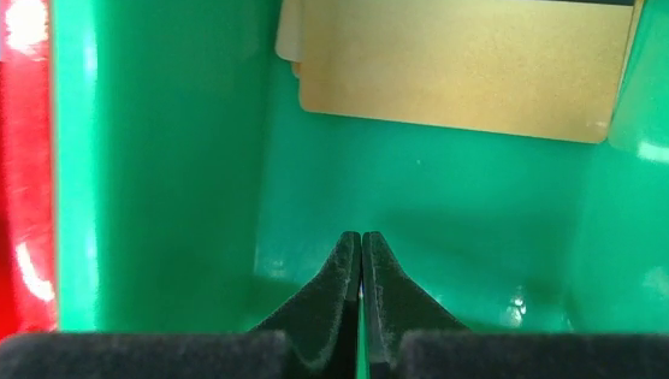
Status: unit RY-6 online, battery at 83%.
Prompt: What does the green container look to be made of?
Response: It looks like it's made of smooth, shiny plastic.

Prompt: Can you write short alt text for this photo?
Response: A dark two-fingered gripper is held over a green bin with flat tan pieces at its far end.

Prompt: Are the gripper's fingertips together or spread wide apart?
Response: The fingertips are together, or very nearly so.

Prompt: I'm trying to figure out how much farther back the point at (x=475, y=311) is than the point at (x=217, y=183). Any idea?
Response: ~0.024 meters.

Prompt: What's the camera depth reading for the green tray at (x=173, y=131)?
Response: ~0.111 meters.

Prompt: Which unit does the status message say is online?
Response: RY-6

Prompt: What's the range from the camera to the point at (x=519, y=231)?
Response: ~0.151 meters.

